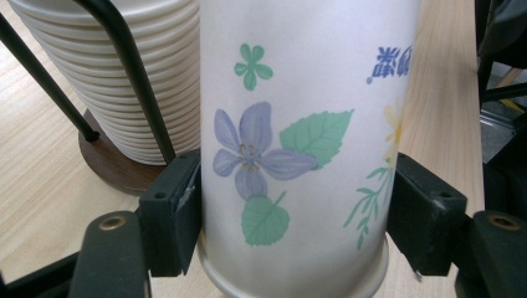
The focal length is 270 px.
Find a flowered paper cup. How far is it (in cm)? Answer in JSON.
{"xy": [306, 58], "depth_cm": 4.9}
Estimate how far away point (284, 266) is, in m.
0.059
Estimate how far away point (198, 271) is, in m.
0.152
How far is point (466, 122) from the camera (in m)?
0.243
